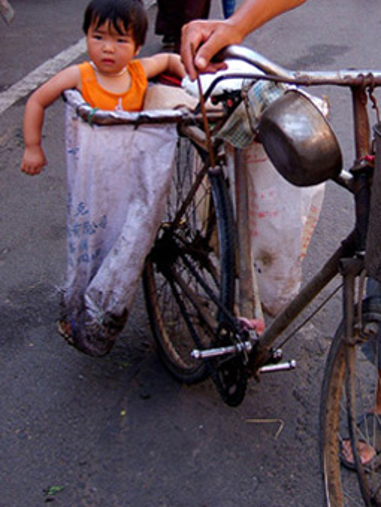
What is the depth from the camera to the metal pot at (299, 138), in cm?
189.1
